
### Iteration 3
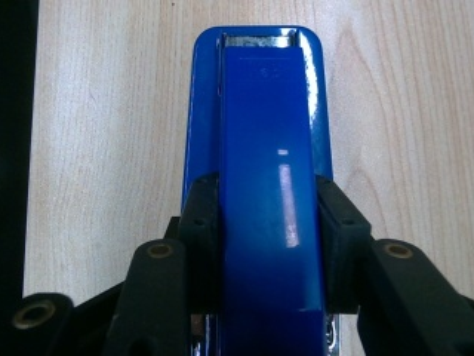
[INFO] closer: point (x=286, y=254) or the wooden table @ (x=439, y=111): Point (x=286, y=254).

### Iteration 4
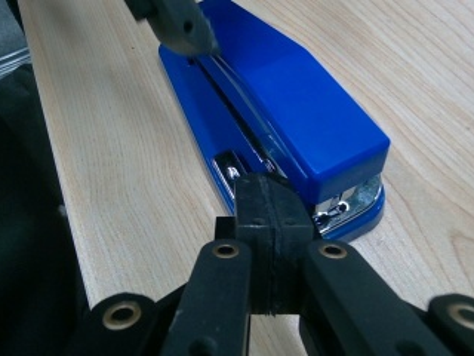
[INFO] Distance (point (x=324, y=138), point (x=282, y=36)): 4.3 centimetres.
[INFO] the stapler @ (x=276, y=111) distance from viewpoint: 8.6 centimetres.
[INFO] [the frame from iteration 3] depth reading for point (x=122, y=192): 12.7 centimetres.
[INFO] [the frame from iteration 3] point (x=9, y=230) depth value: 14.4 centimetres.
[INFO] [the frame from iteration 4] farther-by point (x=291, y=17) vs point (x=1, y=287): 4.9 centimetres.
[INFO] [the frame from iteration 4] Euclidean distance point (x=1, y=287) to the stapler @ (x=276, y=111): 13.9 centimetres.
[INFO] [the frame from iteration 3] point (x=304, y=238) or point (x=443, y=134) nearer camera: Point (x=304, y=238).
